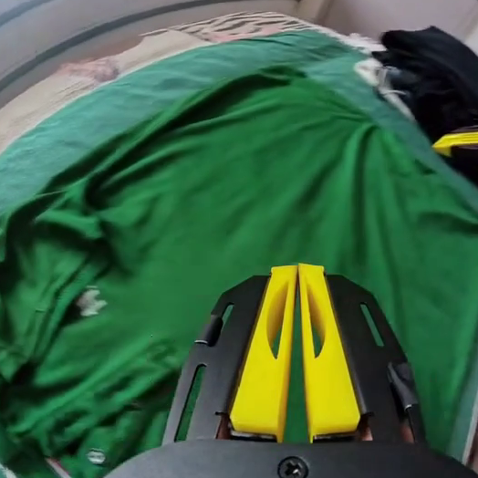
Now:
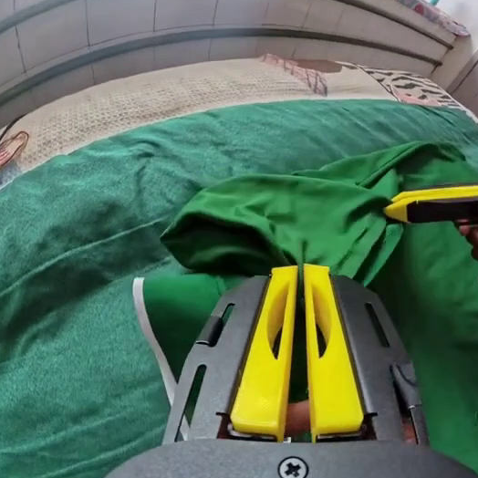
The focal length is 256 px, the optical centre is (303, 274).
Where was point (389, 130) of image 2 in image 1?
[184, 82]
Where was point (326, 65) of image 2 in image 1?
[126, 44]
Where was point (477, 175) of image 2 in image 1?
[324, 88]
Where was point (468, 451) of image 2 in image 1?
hidden
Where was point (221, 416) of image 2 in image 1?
on the gripper
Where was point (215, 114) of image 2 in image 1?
out of view
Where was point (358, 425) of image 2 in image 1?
on the gripper
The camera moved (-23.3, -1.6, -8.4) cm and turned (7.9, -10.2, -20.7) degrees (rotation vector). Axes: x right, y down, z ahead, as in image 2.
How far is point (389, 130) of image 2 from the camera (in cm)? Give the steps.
In image 1: (184, 82)
Lens distortion: too large to triangulate
Depth ≈ 54.6 cm
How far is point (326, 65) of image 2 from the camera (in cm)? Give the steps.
In image 1: (126, 44)
Lens distortion: too large to triangulate
Depth ≈ 65.9 cm
